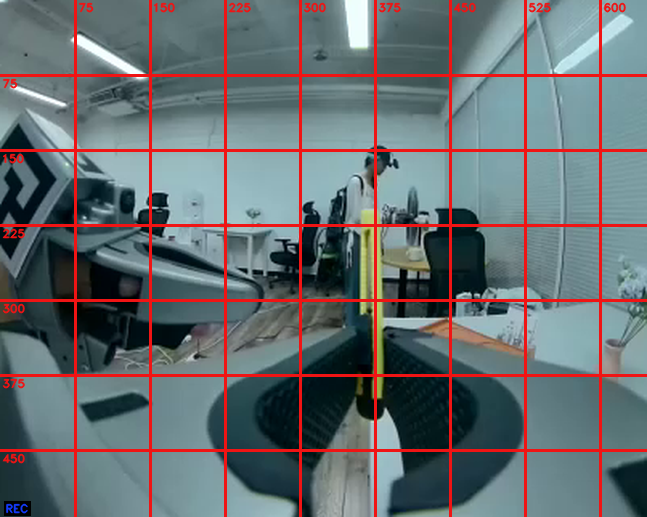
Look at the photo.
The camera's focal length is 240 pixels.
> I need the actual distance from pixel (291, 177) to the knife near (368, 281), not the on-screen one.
Approx. 369 centimetres
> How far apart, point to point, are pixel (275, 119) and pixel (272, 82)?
Approx. 59 centimetres
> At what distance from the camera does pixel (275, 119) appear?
Approx. 346 centimetres
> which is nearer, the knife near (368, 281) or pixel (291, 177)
The knife near (368, 281)
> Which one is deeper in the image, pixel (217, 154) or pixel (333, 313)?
Pixel (217, 154)
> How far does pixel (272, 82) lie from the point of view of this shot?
Approx. 314 centimetres
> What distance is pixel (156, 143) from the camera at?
Approx. 392 centimetres
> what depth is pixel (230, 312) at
Approx. 15 centimetres
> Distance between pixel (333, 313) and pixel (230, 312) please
Approx. 261 centimetres
